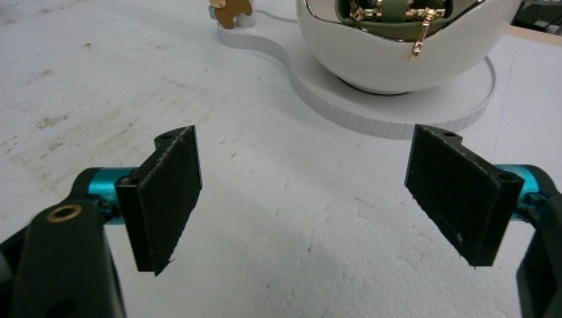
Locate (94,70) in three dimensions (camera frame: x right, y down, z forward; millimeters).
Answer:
(-167, -79, 257)

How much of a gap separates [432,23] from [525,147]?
0.12m

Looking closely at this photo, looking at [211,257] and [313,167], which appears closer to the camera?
[211,257]

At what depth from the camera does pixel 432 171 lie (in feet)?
0.31

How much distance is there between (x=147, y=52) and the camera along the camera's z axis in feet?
0.91

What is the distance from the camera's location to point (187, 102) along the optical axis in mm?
228

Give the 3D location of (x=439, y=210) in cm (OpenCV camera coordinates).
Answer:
(5.1, 1.7, 9.2)

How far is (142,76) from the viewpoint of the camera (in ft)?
0.82

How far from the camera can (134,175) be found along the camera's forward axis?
76mm

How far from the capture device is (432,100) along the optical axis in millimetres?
209

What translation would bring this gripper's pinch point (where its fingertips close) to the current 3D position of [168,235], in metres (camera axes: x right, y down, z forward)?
(-0.041, 0.016, -0.029)

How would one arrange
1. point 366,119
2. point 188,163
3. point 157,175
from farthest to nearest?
point 366,119 → point 188,163 → point 157,175

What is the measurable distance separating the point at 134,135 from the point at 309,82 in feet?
0.44

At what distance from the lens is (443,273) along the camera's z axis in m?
0.14

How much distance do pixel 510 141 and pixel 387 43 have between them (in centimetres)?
12.1

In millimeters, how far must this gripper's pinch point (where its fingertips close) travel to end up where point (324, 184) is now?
68

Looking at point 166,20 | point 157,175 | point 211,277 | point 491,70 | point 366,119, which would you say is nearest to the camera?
point 157,175

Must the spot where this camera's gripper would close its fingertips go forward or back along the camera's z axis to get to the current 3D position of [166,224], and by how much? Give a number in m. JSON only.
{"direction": "back", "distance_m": 0.030}

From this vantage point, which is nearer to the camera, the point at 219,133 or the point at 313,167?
the point at 313,167

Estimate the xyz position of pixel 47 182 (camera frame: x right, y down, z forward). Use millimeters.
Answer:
(-146, 15, 179)

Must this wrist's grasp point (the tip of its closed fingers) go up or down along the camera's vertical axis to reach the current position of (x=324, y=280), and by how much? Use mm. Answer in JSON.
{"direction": "down", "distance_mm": 53}

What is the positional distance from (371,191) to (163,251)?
0.419 ft

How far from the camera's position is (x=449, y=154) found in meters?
0.09

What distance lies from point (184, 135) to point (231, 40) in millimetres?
208

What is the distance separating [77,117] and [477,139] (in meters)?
0.29

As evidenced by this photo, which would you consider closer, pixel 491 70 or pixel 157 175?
pixel 157 175

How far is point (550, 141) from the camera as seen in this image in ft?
0.65
